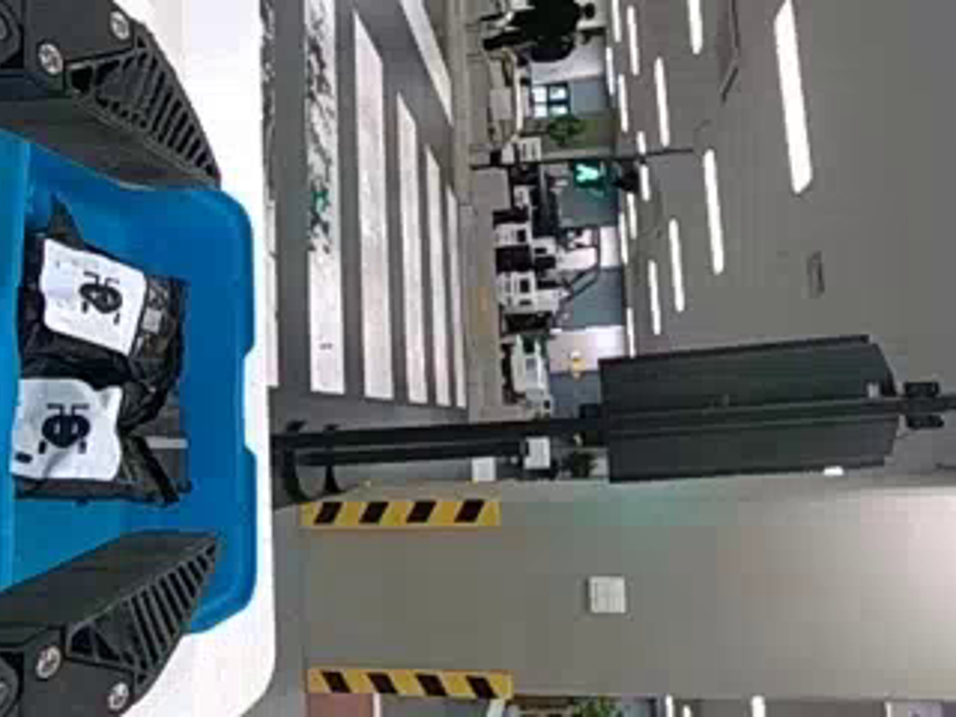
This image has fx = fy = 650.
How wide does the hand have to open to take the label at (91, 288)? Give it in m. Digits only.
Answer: 0.064
